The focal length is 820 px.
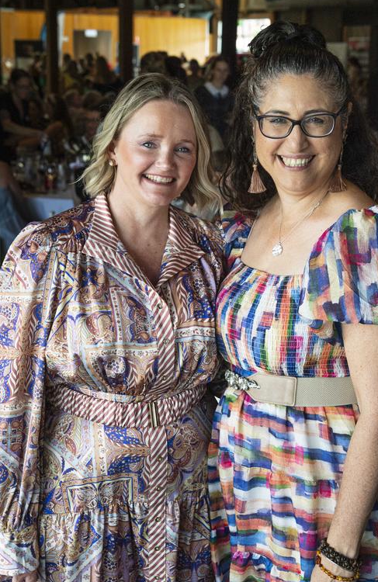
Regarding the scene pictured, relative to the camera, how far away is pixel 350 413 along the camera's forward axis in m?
1.54

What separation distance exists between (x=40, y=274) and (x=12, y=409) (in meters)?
0.27

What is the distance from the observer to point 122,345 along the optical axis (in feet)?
5.24

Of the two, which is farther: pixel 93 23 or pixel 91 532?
pixel 93 23

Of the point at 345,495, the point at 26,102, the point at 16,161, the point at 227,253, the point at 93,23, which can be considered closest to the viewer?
the point at 345,495

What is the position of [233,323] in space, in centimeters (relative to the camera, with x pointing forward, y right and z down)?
(164, 9, 7)

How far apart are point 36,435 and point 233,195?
0.72 m

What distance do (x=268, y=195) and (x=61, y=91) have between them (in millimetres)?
12768

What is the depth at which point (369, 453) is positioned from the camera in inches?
58.3

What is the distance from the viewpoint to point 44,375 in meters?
1.61

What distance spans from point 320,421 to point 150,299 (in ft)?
1.35

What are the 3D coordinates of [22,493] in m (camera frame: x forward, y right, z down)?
(1.64, -0.33, 0.40)

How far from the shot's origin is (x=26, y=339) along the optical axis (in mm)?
1583

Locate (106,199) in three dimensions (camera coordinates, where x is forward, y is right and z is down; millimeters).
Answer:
(1747, -176, -195)

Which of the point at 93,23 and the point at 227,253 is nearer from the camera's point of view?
the point at 227,253

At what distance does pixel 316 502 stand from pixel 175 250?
23.2 inches

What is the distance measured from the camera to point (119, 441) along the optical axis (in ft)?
5.36

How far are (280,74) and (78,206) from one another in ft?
1.70

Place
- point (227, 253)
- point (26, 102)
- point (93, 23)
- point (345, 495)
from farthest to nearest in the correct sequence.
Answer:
1. point (93, 23)
2. point (26, 102)
3. point (227, 253)
4. point (345, 495)

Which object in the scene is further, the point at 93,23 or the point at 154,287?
the point at 93,23

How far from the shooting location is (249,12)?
19.6 meters

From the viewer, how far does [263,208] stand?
1903 millimetres

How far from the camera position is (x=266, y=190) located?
74.7 inches
